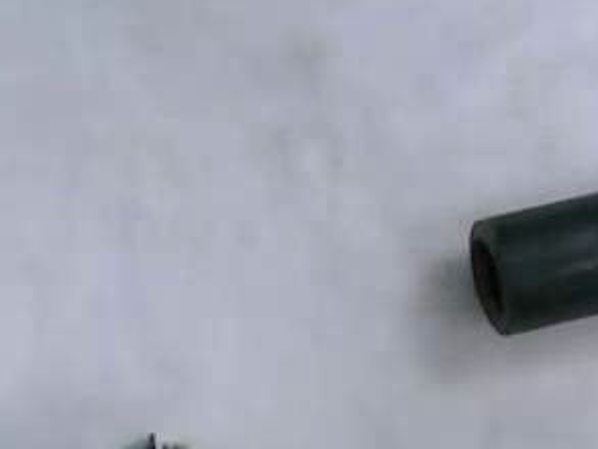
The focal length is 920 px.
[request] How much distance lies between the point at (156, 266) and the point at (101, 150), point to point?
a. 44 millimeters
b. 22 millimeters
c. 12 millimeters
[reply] b. 22 millimeters
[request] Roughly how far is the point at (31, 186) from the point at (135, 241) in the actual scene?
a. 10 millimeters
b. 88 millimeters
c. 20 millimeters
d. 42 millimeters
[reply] c. 20 millimeters
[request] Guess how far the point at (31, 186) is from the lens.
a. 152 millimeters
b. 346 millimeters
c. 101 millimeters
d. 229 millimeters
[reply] a. 152 millimeters
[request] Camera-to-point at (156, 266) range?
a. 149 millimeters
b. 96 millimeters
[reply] a. 149 millimeters
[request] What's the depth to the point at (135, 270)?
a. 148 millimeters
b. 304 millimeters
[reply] a. 148 millimeters
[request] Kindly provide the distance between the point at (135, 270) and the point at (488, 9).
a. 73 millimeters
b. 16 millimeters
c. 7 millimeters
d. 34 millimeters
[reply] a. 73 millimeters
